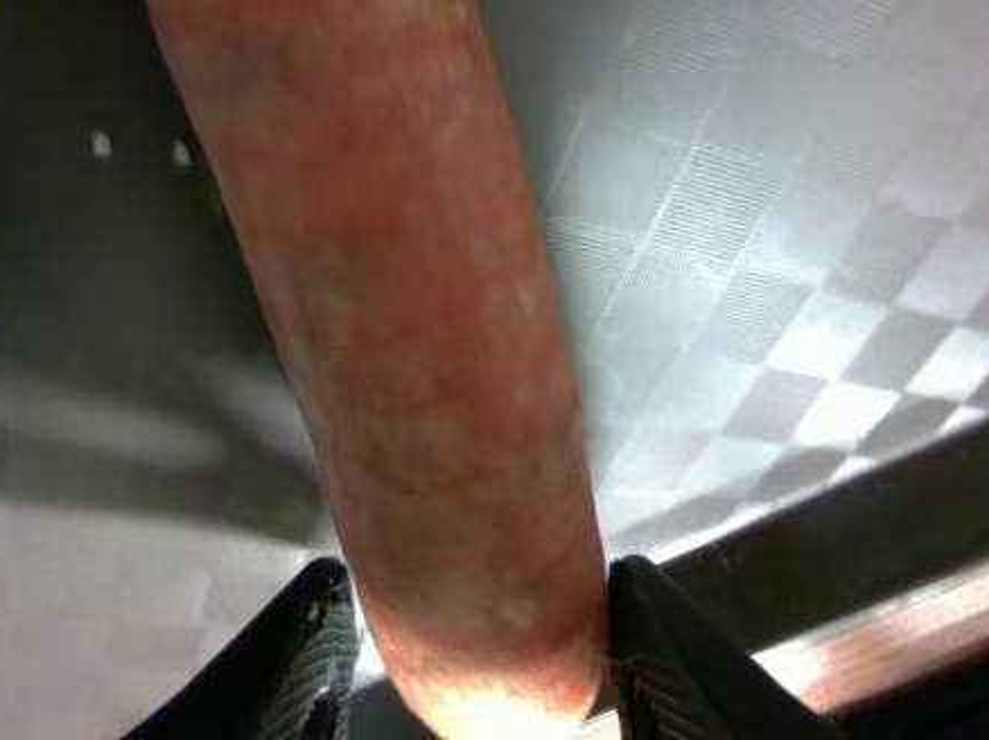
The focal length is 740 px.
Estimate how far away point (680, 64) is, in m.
0.070
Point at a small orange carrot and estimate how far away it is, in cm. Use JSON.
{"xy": [409, 335], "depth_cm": 6.6}
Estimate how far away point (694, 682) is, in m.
0.062
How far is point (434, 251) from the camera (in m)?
0.064
